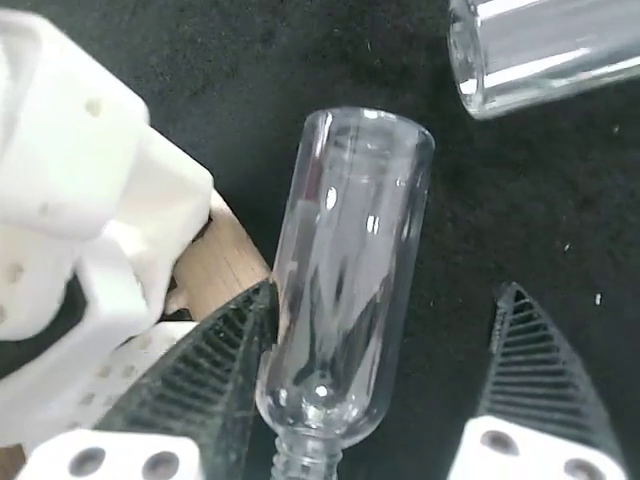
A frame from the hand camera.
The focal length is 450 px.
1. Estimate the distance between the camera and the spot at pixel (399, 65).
Approximately 17.5 cm.
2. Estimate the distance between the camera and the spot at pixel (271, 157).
Approximately 18.0 cm.
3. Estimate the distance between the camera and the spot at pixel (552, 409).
Approximately 8.4 cm.
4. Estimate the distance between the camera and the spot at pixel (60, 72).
Approximately 7.9 cm.
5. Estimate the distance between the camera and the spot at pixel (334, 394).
Approximately 11.6 cm.
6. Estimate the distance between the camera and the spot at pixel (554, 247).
Approximately 15.0 cm.
